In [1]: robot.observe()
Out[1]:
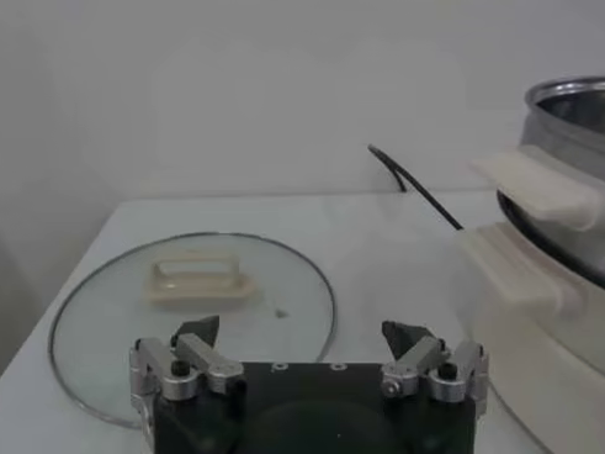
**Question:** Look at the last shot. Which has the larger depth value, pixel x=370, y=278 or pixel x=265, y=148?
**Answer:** pixel x=265, y=148

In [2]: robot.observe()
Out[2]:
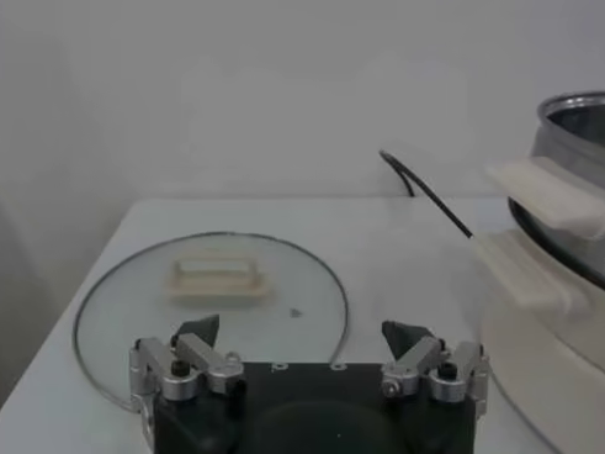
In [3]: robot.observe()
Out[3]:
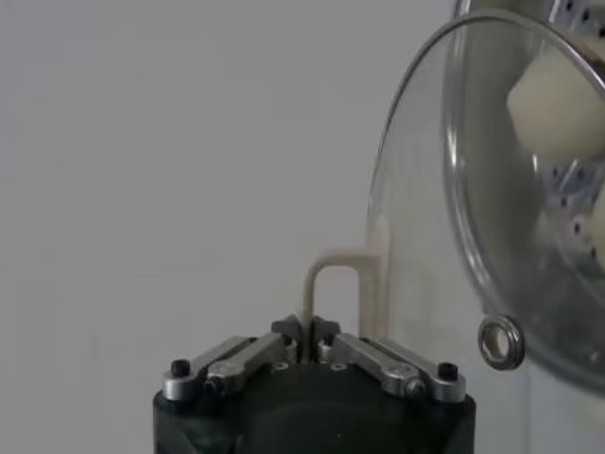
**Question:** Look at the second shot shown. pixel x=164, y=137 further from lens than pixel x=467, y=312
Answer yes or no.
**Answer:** yes

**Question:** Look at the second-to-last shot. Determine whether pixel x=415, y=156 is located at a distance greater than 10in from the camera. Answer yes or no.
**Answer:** yes

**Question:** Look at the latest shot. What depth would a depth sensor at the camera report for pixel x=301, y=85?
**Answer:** 21.7in

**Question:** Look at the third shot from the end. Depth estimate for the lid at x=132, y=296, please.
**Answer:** 16.7in

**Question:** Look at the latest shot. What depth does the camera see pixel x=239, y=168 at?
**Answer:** 21.7in

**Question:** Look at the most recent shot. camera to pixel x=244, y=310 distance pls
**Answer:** 22.1in

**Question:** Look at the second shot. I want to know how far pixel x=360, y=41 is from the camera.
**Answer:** 22.0in

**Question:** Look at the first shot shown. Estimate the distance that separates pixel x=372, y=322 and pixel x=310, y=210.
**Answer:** 9.2in

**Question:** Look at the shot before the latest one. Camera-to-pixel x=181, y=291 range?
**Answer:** 15.9in

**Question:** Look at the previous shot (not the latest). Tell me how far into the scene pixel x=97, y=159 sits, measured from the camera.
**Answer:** 24.1in

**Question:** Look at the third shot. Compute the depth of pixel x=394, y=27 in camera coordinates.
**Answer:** 22.1in

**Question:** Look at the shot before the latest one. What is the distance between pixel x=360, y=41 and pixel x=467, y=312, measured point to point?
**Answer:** 14.9in

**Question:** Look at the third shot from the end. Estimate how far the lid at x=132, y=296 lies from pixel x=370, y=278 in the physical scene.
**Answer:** 10.5in

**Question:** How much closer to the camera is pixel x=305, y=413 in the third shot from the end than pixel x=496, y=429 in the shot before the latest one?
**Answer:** 7.6in

